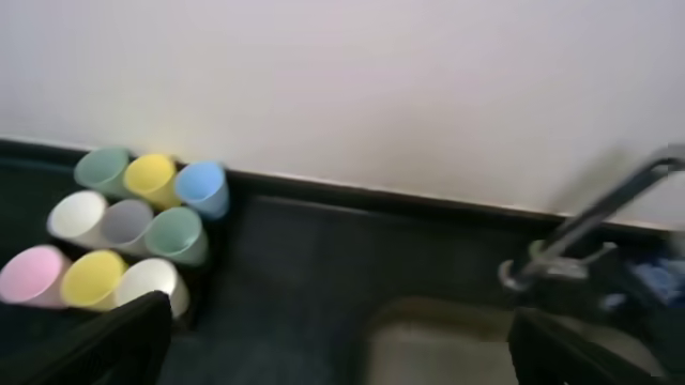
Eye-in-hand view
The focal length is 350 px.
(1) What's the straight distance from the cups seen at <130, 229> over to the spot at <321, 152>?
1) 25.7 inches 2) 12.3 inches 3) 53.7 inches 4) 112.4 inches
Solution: 2
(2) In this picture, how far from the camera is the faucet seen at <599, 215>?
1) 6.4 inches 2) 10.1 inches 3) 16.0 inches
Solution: 3
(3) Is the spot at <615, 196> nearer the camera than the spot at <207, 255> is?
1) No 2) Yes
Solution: 2
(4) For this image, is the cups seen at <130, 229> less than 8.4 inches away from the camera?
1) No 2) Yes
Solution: 1
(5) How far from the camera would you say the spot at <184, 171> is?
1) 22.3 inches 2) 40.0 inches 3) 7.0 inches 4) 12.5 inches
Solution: 1
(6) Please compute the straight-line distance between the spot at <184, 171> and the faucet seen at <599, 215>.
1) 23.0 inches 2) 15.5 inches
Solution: 1
